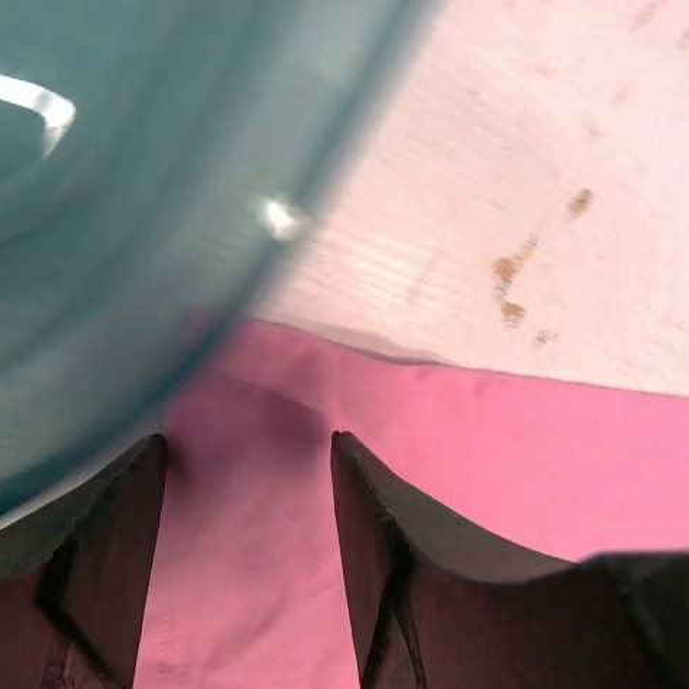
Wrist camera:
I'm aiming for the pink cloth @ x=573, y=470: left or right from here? Right.
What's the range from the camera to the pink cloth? Estimated at 192 mm.
